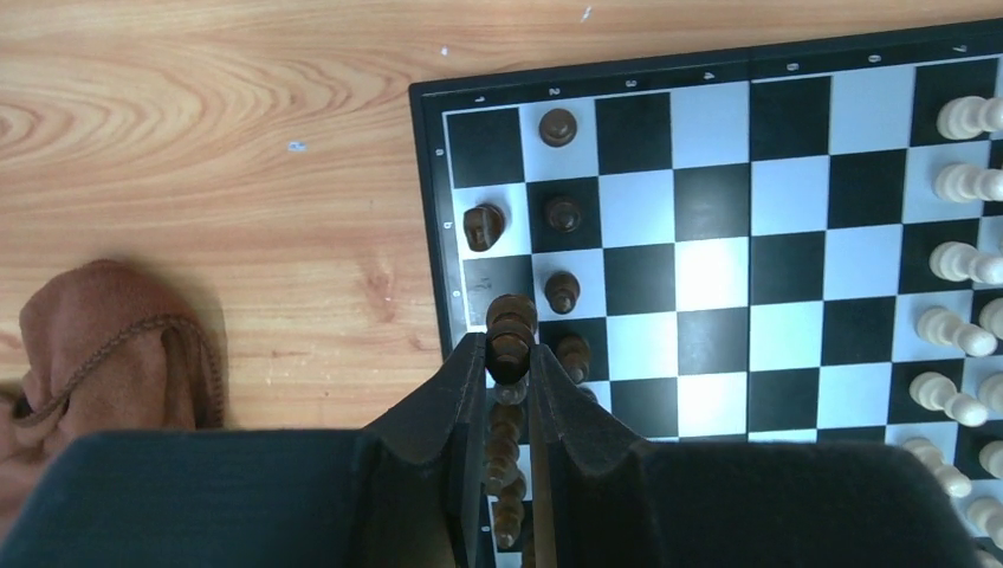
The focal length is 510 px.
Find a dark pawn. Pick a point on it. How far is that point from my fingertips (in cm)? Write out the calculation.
Where the fingertips would meet: pixel (508, 352), depth ≈ 14.9 cm
Dark pawn: pixel (558, 124), depth ≈ 19.7 cm
Ahead = object depth − fingertip depth = 19.7 − 14.9 = 4.8 cm
Right of the fingertips ≈ 1.9 cm
Down from the fingertips ≈ -8.2 cm
Straight-line distance = √(ahead² + right² + down²) = √(4.8² + 1.9² + (-8.2)²) = 9.7 cm
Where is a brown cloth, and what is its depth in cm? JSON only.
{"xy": [123, 375], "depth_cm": 23.4}
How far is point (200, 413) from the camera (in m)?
0.27
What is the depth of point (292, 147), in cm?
24.1
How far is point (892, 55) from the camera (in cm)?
20.1
